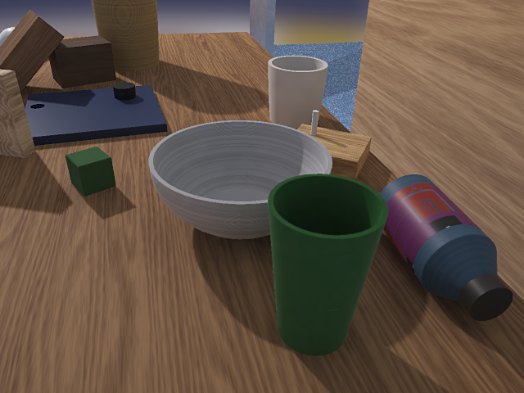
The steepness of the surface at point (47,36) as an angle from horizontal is 90°.
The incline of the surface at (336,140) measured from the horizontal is 0°.
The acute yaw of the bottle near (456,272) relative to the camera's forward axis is 12°.
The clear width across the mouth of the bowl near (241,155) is 15.1 centimetres.
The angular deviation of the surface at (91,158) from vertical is 89°.
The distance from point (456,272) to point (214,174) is 24.7 centimetres.
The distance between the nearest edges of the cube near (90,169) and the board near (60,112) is 9.4 centimetres.
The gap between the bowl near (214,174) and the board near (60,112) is 14.3 centimetres.
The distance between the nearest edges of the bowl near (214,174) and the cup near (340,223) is 3.7 centimetres.
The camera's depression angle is 32°.
